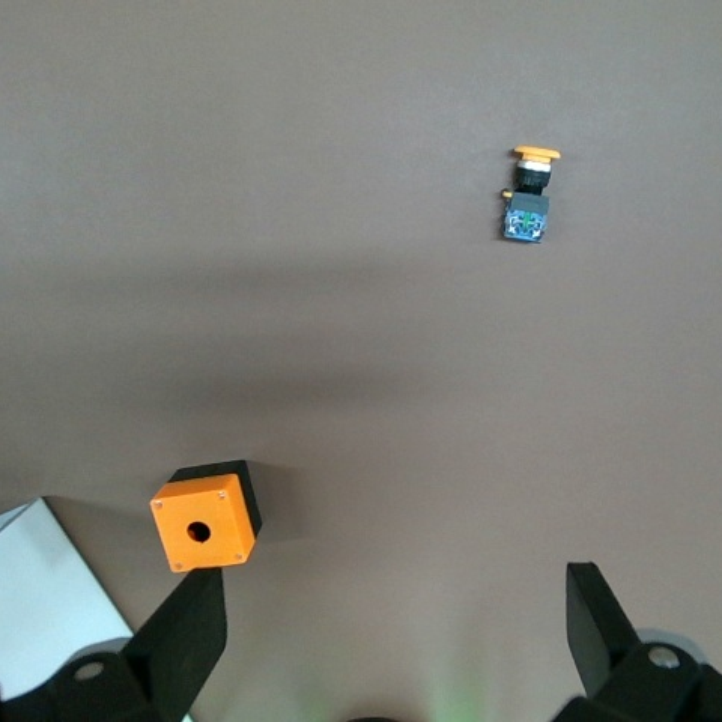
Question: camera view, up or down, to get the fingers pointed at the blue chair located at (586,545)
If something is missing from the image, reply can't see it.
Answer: can't see it

Question: Find the yellow-capped button. Give the pixel, then the depth in cm. If something is missing from the image, reply can't see it.
Answer: (528,197), 49 centimeters

